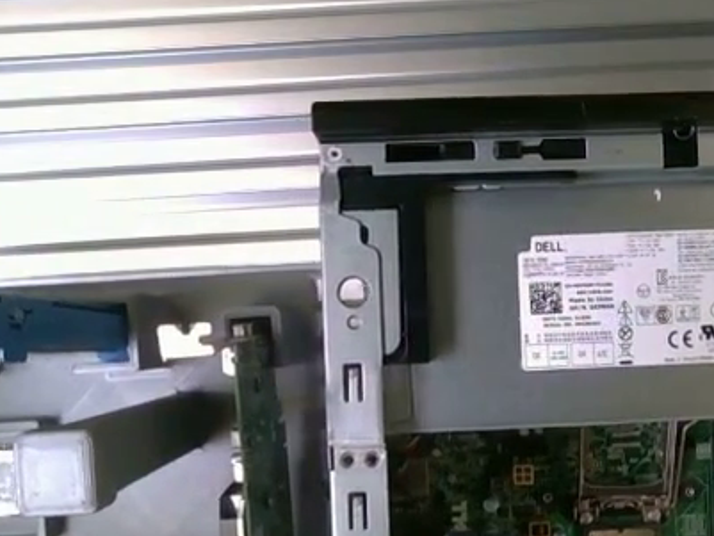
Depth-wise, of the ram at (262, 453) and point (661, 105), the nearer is point (661, 105).
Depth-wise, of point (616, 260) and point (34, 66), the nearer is point (616, 260).
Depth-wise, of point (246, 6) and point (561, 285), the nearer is point (561, 285).
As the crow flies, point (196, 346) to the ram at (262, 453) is 85 mm.
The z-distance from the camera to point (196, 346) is 380 mm.
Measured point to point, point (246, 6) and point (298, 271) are 146 mm apart.
